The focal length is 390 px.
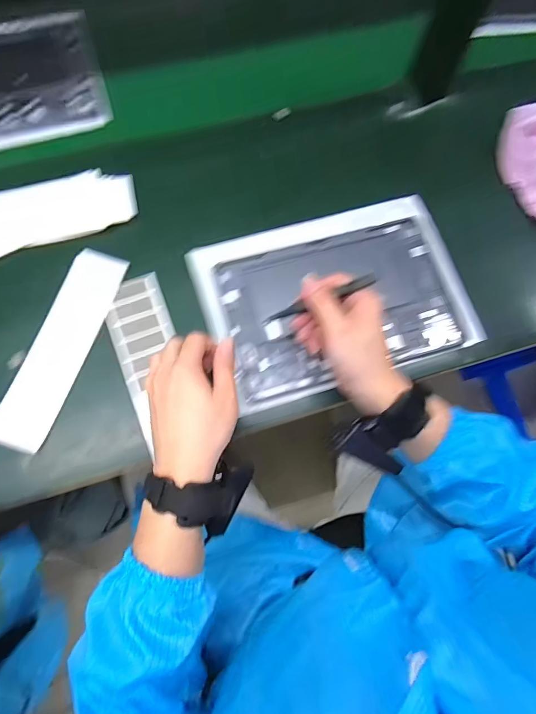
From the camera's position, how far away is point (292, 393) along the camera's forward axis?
42.2 centimetres

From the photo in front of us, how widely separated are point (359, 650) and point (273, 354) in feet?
0.903

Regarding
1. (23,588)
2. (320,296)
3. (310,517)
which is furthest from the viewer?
(310,517)

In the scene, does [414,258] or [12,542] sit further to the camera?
[12,542]

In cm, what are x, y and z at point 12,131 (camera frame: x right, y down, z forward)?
(-32.4, -28.4, 50.8)

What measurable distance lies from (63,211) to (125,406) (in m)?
0.242

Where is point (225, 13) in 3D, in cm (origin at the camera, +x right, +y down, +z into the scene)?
(-7.4, -61.1, 71.8)

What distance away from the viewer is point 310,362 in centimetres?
42.7

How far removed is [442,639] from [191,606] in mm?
190

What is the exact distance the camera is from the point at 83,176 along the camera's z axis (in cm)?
47.9

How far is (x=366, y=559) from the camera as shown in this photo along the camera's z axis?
30.3 cm

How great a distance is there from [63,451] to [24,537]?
0.936 ft

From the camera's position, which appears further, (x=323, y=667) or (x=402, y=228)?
(x=402, y=228)

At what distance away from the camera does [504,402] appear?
3.400 ft

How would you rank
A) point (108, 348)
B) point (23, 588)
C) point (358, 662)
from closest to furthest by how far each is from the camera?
point (358, 662)
point (108, 348)
point (23, 588)

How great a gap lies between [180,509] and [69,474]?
163 millimetres

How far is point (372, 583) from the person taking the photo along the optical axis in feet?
0.877

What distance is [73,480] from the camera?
1.310 feet

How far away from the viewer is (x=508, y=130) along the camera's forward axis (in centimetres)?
51.1

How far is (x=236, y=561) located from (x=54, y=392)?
31.4 centimetres

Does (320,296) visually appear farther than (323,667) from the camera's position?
Yes

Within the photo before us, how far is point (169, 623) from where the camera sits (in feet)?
0.942

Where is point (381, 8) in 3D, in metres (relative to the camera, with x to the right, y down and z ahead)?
(0.160, -0.489, 0.566)
